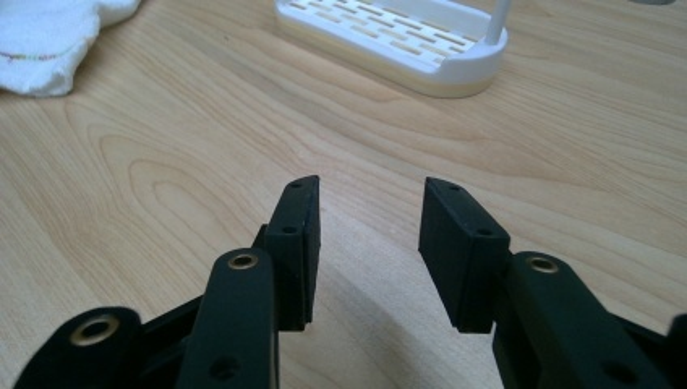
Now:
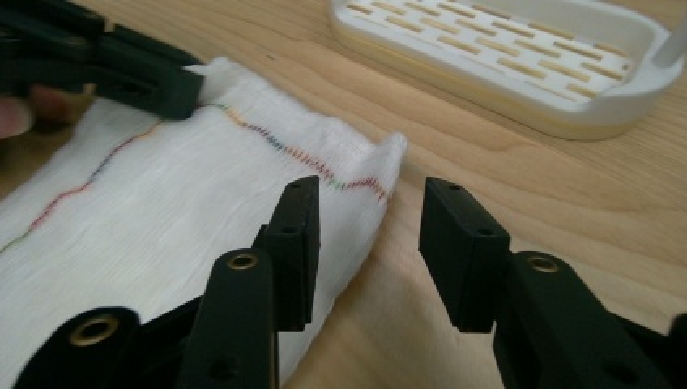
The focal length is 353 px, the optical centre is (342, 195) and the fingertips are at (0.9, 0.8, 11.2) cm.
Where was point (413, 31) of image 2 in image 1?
[334, 22]
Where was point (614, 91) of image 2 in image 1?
[455, 56]
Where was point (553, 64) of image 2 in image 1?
[429, 46]
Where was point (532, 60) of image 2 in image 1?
[415, 43]
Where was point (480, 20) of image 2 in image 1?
[385, 17]
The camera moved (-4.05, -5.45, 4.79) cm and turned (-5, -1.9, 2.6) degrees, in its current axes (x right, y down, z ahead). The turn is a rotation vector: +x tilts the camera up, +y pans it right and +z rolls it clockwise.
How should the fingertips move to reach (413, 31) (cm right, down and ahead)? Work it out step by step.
In image 1: (334, 22)
Lens distortion: small
With the camera's turn undone = (334, 22) rotated by (5, 1.9, -2.6) degrees = (337, -18)
Disparity in x = 337 - 413 = -76 px
Pixels from centre = 337 - 342 = -5 px
Depth = (focal length · move right - pixels from centre · move ahead) / disparity = (353 · (-4.05) - (-5) · 4.79) / (-76) = (-1429.65 - (-23.95)) / (-76) = -1405.7 / (-76) = 18.5 cm
Right of the camera = (x - centre x) · depth / focal length = (413 - 342) · 18.5 / 353 = 3.7 cm
Down from the camera = (y - centre y) · depth / focal length = (31 - 195) · 18.5 / 353 = -8.6 cm
Offset = (right, down, depth) - fingertips = (3.7, -8.6, 18.5) - (0.9, 0.8, 11.2) = (2.8, -9.4, 7.3) cm
If I closed now, would that point be between the fingertips? no
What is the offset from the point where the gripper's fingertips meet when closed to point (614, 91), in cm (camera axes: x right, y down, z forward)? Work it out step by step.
In image 1: (455, 56)
Lens distortion: small
With the camera's turn undone = (455, 56) rotated by (5, 1.9, -2.6) degrees = (465, 12)
Disparity in x = 465 - 614 = -149 px
Pixels from centre = 465 - 342 = 123 px
Depth = (focal length · move right - pixels from centre · move ahead) / disparity = (353 · (-4.05) - 123 · 4.79) / (-149) = (-1429.65 - 589.17) / (-149) = -2018.82 / (-149) = 13.5 cm
Right of the camera ≈ 10.5 cm
Down from the camera ≈ -4.1 cm
Offset = (right, down, depth) - fingertips = (10.5, -4.1, 13.5) - (0.9, 0.8, 11.2) = (9.6, -4.9, 2.3) cm
If I closed now, would that point be between the fingertips? no
